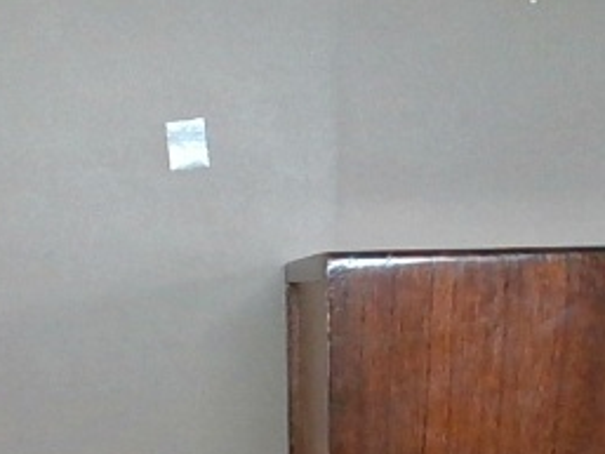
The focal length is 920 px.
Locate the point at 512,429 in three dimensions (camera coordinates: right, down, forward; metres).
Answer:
(0.083, 0.081, 0.366)

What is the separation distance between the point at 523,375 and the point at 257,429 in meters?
0.234

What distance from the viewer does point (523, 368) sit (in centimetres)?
36.8

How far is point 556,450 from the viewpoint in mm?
367

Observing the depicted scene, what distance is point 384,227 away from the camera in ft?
1.893

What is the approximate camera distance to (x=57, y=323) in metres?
0.551

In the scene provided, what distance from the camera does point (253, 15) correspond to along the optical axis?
57.6cm

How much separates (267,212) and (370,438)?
23.5 cm

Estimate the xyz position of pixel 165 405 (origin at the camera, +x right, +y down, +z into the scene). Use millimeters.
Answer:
(-85, 111, 555)

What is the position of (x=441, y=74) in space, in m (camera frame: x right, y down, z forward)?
(0.082, -0.090, 0.586)

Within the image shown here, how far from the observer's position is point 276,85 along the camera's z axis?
0.575m

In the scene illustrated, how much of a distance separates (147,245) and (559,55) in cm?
27.7

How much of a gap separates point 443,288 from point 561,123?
0.262m

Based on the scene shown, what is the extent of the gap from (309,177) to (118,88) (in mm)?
128

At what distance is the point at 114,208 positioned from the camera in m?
0.559

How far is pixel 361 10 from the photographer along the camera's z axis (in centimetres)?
58.3

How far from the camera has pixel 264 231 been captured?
569mm
